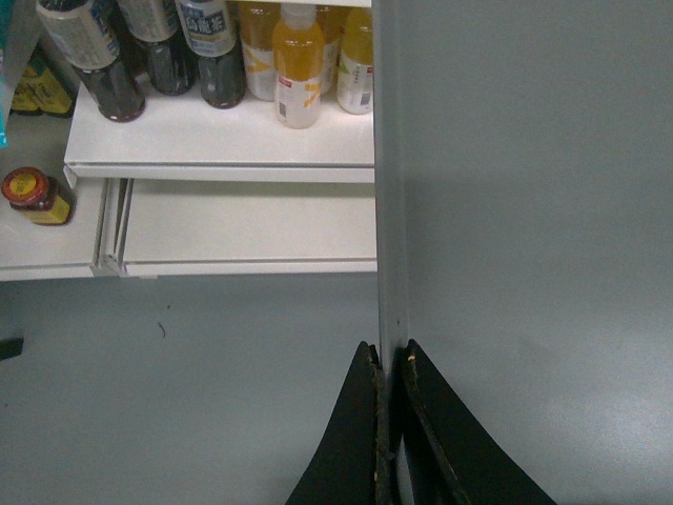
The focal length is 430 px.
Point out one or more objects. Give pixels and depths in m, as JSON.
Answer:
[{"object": "small red-lidded jar", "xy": [32, 197], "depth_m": 0.698}]

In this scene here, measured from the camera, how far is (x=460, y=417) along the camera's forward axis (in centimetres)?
7.3

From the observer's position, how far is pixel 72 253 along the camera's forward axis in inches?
30.47

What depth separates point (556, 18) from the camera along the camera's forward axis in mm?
132

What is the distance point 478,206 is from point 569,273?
0.099 ft

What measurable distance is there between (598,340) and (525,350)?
20 mm

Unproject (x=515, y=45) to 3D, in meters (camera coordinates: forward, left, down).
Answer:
(0.128, -0.051, -0.065)

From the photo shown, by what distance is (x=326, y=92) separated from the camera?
2.104 feet

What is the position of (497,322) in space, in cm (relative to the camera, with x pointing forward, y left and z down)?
(10.8, -3.9, 1.6)

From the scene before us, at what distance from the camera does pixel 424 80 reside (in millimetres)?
125

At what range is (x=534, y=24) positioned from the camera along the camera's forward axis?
0.132 metres

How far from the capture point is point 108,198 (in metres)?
0.815

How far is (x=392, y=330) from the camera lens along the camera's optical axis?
3.70 inches

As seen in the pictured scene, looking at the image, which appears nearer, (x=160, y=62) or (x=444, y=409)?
(x=444, y=409)

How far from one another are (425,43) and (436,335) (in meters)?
0.088

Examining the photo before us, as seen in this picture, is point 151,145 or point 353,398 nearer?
point 353,398

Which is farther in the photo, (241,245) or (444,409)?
(241,245)
